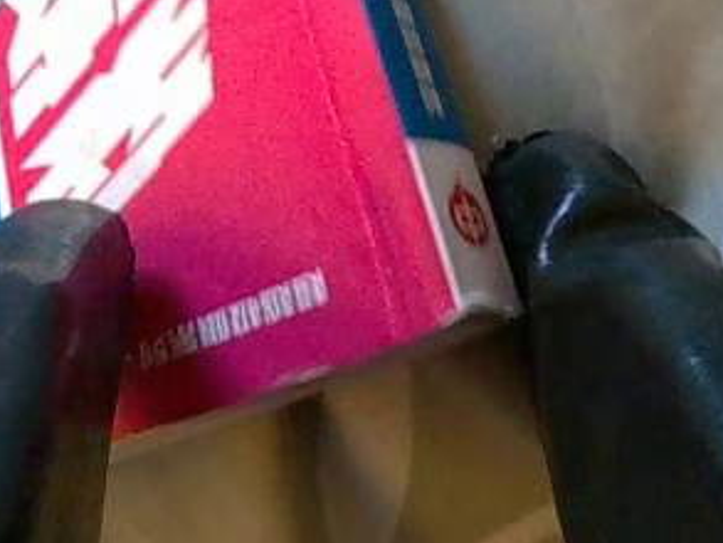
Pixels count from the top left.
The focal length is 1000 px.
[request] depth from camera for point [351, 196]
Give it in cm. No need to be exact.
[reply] 9 centimeters.
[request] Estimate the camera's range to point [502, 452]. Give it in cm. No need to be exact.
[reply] 10 centimeters.
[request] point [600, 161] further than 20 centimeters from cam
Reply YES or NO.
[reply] NO.
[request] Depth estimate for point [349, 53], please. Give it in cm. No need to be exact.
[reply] 9 centimeters.
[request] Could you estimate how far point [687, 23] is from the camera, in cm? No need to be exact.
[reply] 9 centimeters.
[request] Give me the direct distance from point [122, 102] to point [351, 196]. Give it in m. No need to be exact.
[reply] 0.03 meters.
